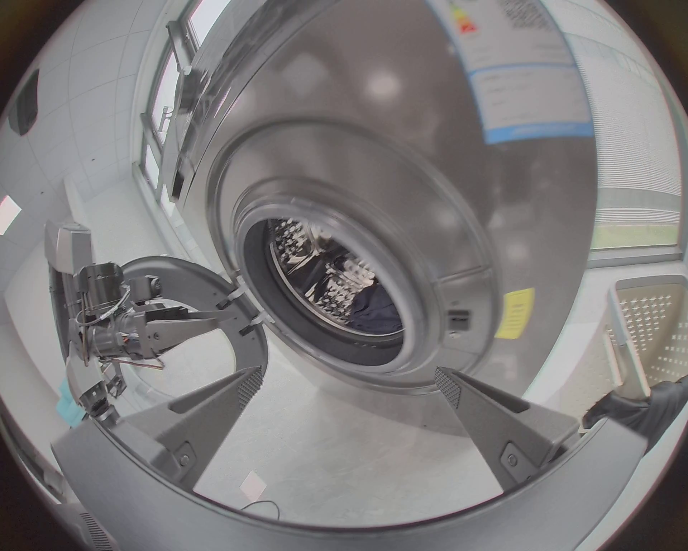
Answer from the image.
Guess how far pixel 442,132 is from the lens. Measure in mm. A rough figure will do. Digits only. 75
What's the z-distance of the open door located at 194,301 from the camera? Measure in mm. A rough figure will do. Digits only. 307
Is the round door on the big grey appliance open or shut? Open
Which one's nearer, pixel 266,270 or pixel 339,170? pixel 339,170
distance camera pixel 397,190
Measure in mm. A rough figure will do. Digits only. 112
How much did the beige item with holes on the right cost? Can't tell from the photo
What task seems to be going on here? Loading or unloading laundry
